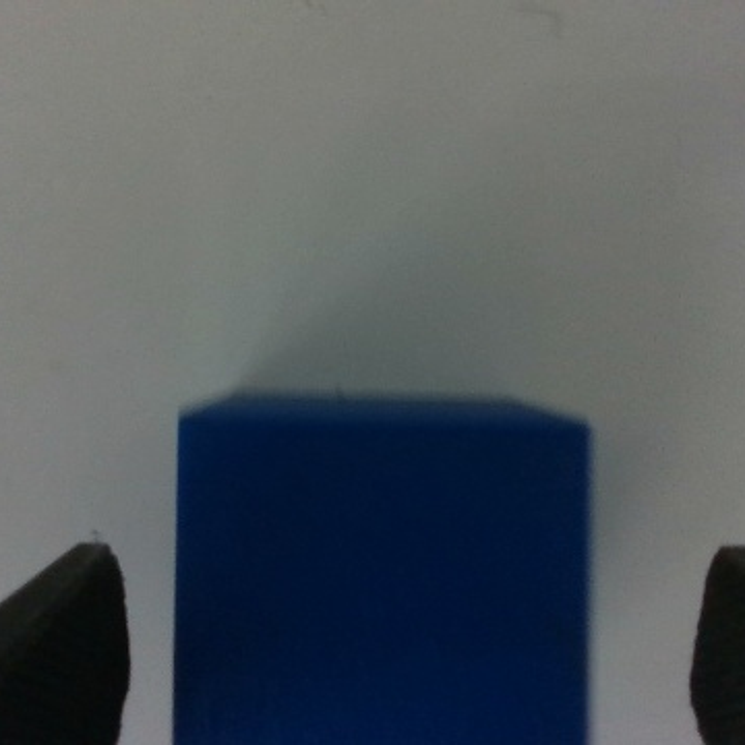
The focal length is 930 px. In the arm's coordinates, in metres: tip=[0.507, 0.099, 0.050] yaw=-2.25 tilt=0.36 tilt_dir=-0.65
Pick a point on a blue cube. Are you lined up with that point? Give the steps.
Blue cube: at (383, 570)
Spot straight below the gripper: (409, 610)
Error right in the picture ≈ -0.004 m
Error up in the picture ≈ 0.006 m
Picture right, in the arm's axes = (cos(yaw), sin(yaw)) = (cos(-2.25), sin(-2.25)) = (-0.628, -0.778)
Picture up, in the arm's axes = (-sin(yaw), cos(yaw)) = (0.778, -0.628)
Move = error right * picture right + error up * picture up = -0.004 * (-0.628, -0.778) + 0.006 * (0.778, -0.628) = (0.007, -0.001) m
Goal = tip + move = (0.507, 0.099) + (0.007, -0.001) = (0.514, 0.098) m
Length of the move = sqrt(0.007^2 + (-0.001)^2) = 0.007 m
Lined up (within 0.02 m)? 0.007 < 0.02, so yes
